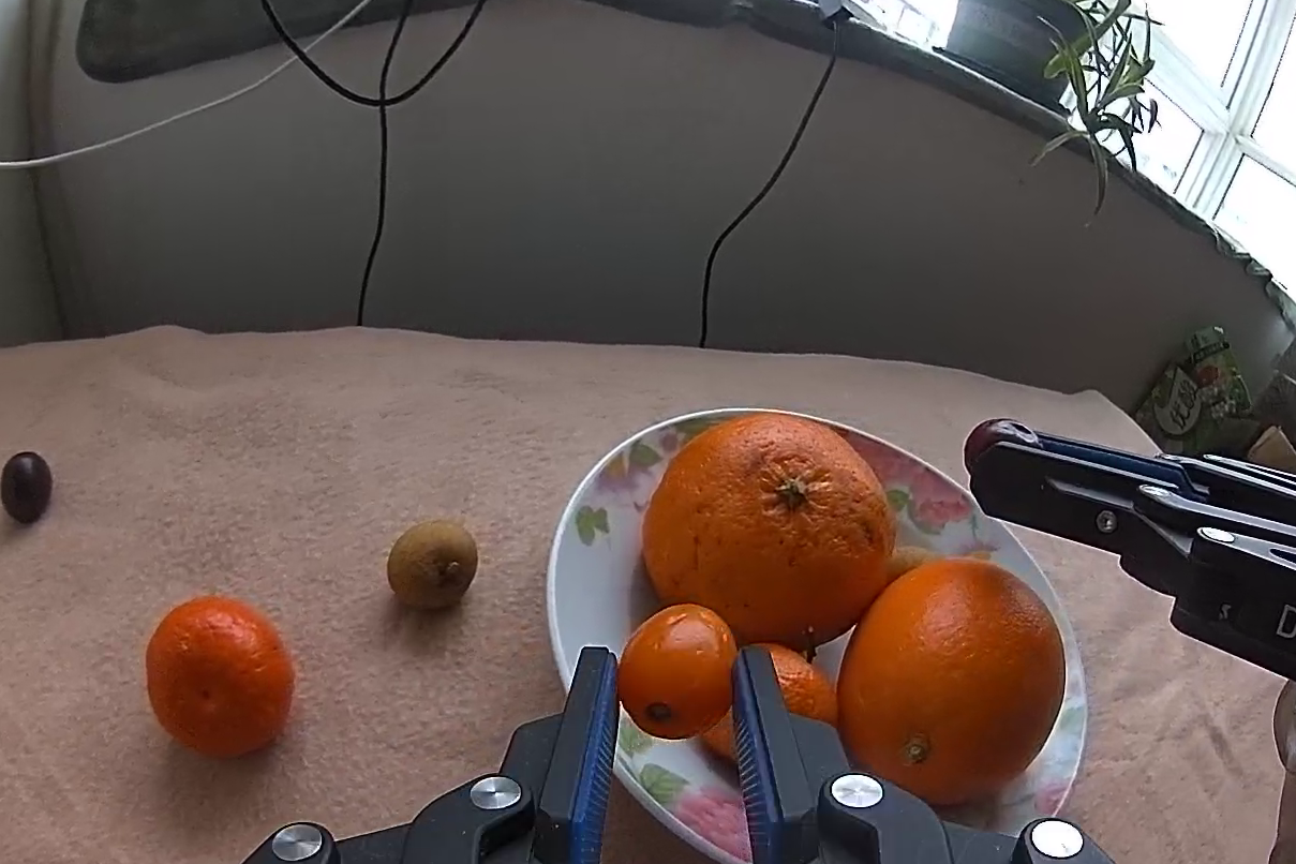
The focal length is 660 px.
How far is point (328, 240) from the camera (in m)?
0.353
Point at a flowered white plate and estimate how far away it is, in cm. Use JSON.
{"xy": [582, 525], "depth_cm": 18.6}
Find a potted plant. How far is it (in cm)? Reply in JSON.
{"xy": [1022, 16], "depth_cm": 39.4}
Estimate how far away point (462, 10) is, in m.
0.283
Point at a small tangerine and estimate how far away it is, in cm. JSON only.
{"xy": [675, 670], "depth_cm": 11.6}
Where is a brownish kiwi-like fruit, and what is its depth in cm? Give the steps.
Pixel: (432, 563)
Edges: (429, 520), (436, 611)
Apparent size = sqrt((436 - 429)^2 + (611 - 520)^2) = 91 px
Actual size: about 2.6 cm
Depth = focal length * actual size / apparent size = 660 * 2.6 / 91 = 18.9 cm
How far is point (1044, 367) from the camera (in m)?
0.630
